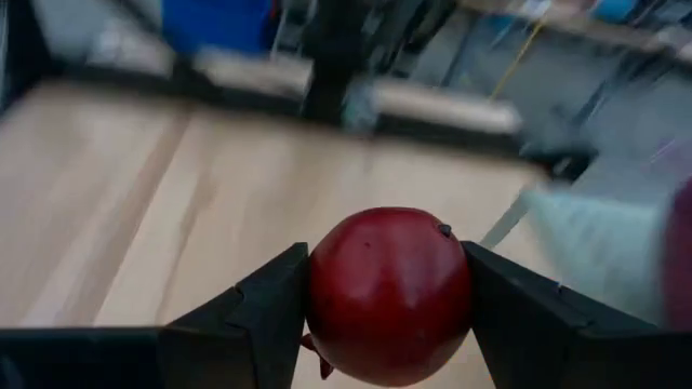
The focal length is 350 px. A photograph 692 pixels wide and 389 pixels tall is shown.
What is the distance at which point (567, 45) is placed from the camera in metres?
3.525

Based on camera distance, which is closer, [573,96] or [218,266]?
[218,266]

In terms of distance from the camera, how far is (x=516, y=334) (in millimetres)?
73

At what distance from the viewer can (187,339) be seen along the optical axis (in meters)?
0.041

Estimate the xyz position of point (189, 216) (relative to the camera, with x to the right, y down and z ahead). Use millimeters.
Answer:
(-165, 22, 364)

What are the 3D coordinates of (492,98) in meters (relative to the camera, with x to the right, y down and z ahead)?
(1.189, -0.797, 2.870)

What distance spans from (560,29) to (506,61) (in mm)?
1570

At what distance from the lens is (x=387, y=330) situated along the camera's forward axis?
0.084 metres

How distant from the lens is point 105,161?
392 mm

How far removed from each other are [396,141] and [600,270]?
1.177 ft

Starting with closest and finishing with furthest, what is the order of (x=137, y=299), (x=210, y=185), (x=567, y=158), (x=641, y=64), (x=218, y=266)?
(x=137, y=299), (x=218, y=266), (x=210, y=185), (x=567, y=158), (x=641, y=64)

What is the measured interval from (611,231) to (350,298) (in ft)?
0.833

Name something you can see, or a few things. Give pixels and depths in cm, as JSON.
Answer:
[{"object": "dark red ball", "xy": [390, 294], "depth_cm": 8.5}]

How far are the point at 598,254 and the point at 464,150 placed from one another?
34.3 cm

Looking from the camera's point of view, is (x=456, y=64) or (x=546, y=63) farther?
(x=546, y=63)

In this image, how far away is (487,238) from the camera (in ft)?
0.957

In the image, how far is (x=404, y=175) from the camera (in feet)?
1.622

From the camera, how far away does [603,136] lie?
2816 mm
